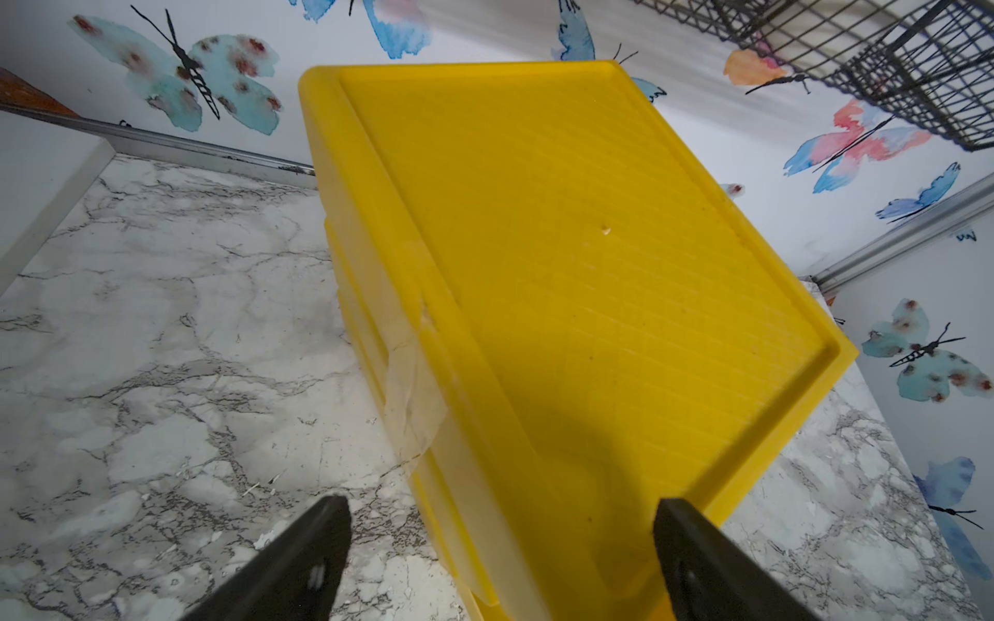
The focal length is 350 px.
Query: Find the distance between the marble at (188, 410) and the camera. In mm, please. Answer in JSON.
Result: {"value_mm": 261}
Query: Sideways, where's the marble at (188, 410) compared to the fingertips, in mm? Answer in JSON. Positive means left.
Result: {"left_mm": 236}
